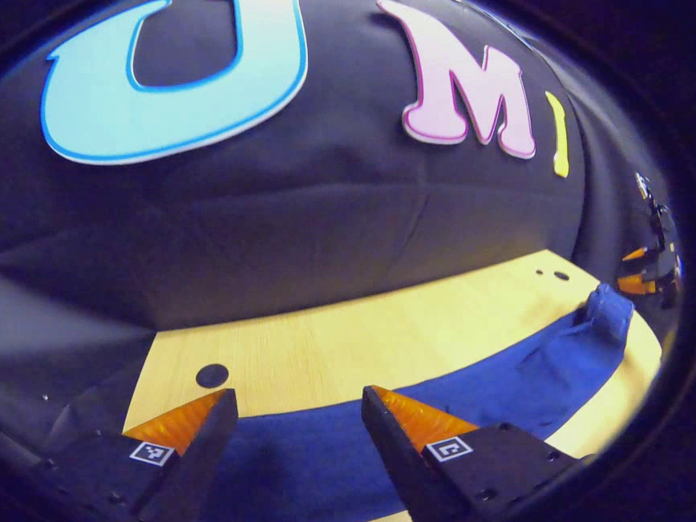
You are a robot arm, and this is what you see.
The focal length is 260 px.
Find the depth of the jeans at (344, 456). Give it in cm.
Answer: 20.0 centimetres
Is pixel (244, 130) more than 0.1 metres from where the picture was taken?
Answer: Yes
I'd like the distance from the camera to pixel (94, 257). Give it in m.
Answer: 0.212 metres
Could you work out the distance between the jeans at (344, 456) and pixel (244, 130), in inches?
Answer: 15.7 inches
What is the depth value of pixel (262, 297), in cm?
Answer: 38.9 centimetres
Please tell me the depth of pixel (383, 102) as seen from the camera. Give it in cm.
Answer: 24.8 centimetres
